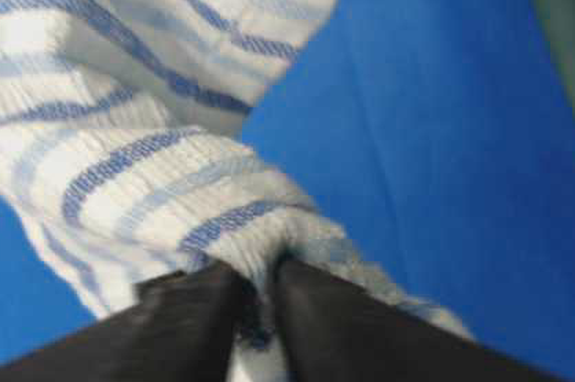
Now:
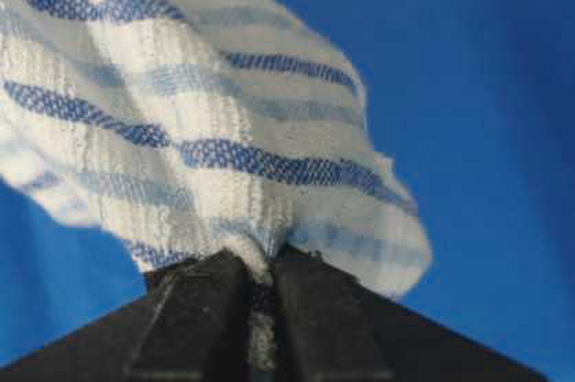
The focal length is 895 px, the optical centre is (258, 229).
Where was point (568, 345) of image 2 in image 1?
out of view
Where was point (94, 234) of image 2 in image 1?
out of view
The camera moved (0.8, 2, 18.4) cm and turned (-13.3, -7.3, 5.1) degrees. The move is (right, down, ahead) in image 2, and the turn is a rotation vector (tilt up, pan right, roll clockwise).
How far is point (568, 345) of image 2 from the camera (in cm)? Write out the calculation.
Same point in image 1: out of view, so can't triangulate
Estimated depth ≈ 34.1 cm
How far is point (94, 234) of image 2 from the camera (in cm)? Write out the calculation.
Same point in image 1: out of view, so can't triangulate
Estimated depth ≈ 35.9 cm
